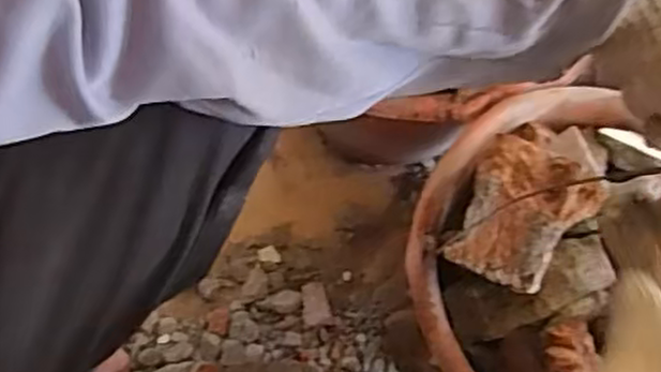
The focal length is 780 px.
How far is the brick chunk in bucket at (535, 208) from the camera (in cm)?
48.2
